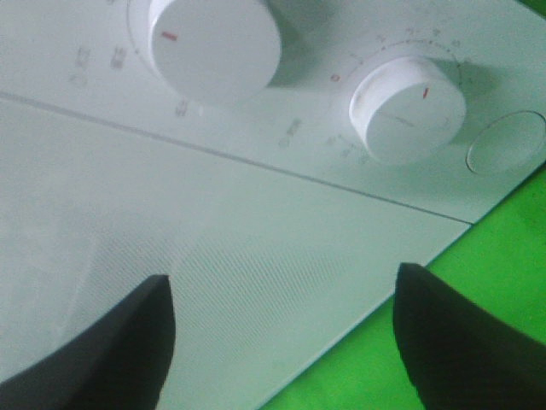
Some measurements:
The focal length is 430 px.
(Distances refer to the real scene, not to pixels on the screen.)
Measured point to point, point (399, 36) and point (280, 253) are 0.125 m apart.
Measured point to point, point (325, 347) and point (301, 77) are 0.228 m apart.
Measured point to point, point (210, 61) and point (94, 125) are 0.055 m apart.
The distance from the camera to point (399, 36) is 0.143 m.
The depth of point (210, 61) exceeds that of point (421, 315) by 0.030 m.
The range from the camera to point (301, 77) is 0.149 m.
